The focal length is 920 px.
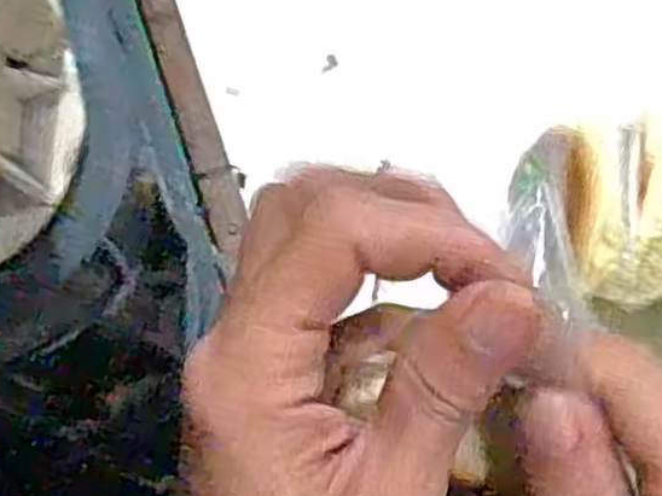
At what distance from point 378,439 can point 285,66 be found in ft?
1.189

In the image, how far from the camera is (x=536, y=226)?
0.441m

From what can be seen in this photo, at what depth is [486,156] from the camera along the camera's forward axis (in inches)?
19.67

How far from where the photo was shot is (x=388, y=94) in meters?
0.520

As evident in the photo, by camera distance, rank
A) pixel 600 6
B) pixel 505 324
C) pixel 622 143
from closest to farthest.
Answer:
1. pixel 505 324
2. pixel 622 143
3. pixel 600 6

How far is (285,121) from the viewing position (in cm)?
51.3

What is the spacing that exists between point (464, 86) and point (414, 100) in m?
0.030

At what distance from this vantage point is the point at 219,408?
0.624ft

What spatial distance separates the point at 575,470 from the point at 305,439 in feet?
0.197

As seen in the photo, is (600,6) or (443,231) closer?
(443,231)

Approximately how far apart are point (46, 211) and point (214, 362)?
55mm

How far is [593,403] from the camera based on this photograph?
202 millimetres

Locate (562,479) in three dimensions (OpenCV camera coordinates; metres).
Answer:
(0.051, 0.051, 0.202)

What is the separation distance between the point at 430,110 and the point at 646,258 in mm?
160

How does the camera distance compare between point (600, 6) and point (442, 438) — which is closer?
point (442, 438)

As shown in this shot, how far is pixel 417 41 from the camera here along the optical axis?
0.535 m

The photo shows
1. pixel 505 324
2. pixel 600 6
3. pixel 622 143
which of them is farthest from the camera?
pixel 600 6

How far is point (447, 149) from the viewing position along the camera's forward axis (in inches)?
19.89

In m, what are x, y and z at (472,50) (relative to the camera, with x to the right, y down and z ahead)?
(0.083, -0.116, 0.532)

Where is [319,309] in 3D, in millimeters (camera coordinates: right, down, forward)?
(-2, 12, 191)

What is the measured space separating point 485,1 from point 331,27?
0.094 meters

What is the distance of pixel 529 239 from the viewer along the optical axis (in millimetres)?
443
